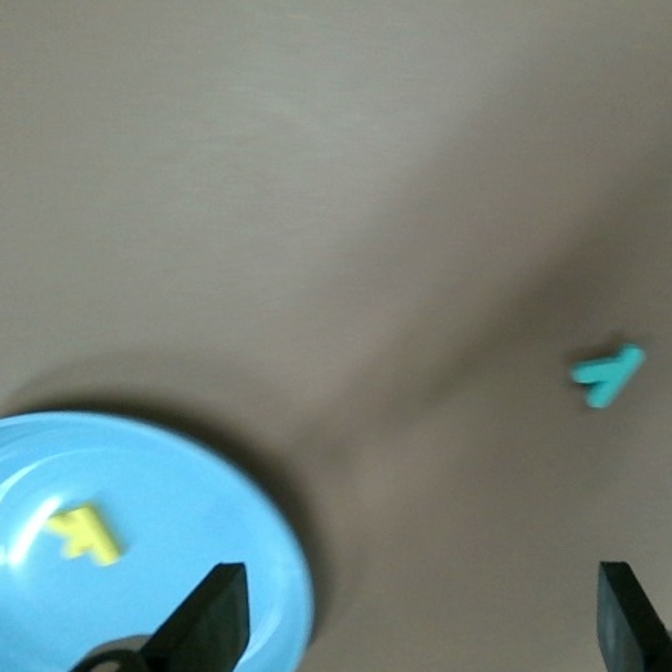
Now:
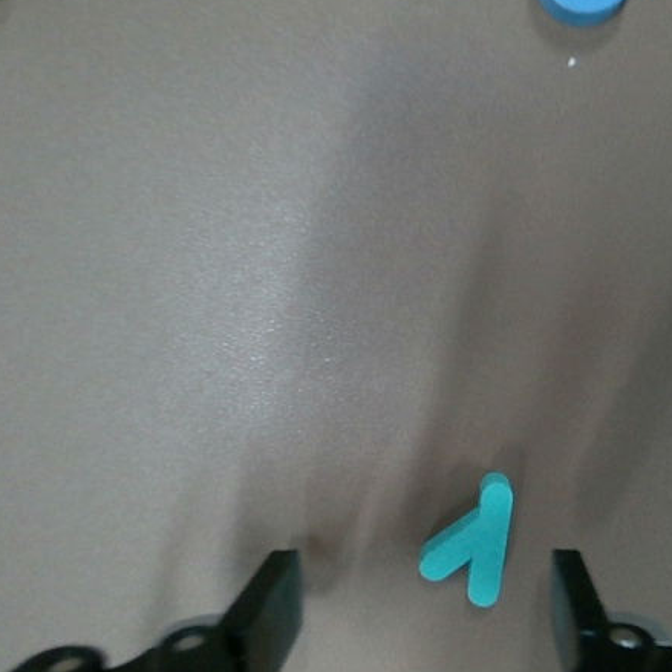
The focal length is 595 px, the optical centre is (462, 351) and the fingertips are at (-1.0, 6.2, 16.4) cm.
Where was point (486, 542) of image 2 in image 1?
[616, 376]
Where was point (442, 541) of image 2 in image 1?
[590, 365]
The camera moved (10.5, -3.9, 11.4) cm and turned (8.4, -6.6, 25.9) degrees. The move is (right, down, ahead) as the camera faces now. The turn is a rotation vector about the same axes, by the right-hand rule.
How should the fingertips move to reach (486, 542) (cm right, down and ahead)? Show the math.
In image 1: (616, 376)
Lens distortion: small
Without the rotation = (616, 376) rotated by (-8.4, 6.6, -25.9) degrees = (706, 375)
Disparity in x = 706 - 486 = 220 px
Pixels from centre = 706 - 462 = 244 px
Depth = (focal length * move right - pixels from centre * move ahead) / disparity = (595 * 10.5 - 244 * 11.4) / 220 = (6247.5 - 2781.6) / 220 = 3465.9 / 220 = 15.8 cm
Right of the camera = (x - centre x) * depth / focal length = (486 - 462) * 15.8 / 595 = 0.6 cm
Down from the camera = (y - centre y) * depth / focal length = (542 - 351) * 15.8 / 595 = 5.1 cm
Offset = (right, down, depth) - fingertips = (0.6, 5.1, 15.8) - (-1.0, 6.2, 16.4) = (1.6, -1.1, -0.6) cm
Between the fingers? maybe
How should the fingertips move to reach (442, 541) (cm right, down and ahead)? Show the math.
In image 1: (590, 365)
Lens distortion: small
Without the rotation = (590, 365) rotated by (-8.4, 6.6, -25.9) degrees = (676, 376)
Disparity in x = 676 - 442 = 234 px
Pixels from centre = 676 - 462 = 214 px
Depth = (focal length * move right - pixels from centre * move ahead) / disparity = (595 * 10.5 - 214 * 11.4) / 234 = (6247.5 - 2439.6) / 234 = 3807.9 / 234 = 16.3 cm
Right of the camera = (x - centre x) * depth / focal length = (442 - 462) * 16.3 / 595 = -0.5 cm
Down from the camera = (y - centre y) * depth / focal length = (541 - 351) * 16.3 / 595 = 5.2 cm
Offset = (right, down, depth) - fingertips = (-0.5, 5.2, 16.3) - (-1.0, 6.2, 16.4) = (0.5, -1.0, -0.1) cm
Between the fingers? yes
